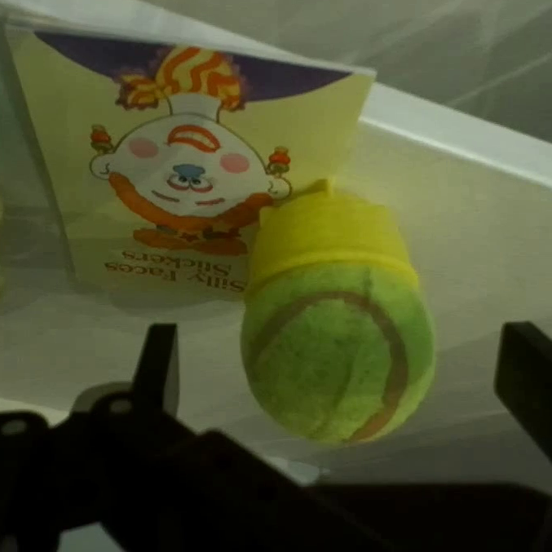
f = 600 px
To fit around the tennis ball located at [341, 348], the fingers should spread 6 cm.
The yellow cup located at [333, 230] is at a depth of 19 cm.
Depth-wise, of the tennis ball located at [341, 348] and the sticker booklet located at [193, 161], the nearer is the tennis ball.
